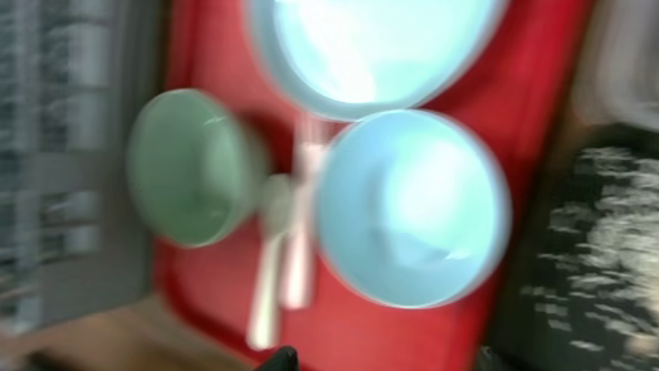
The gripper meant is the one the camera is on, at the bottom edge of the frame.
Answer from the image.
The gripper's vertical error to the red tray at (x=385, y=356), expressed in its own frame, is 16 centimeters down.
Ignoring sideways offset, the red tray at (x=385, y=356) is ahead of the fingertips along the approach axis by 17 centimeters.
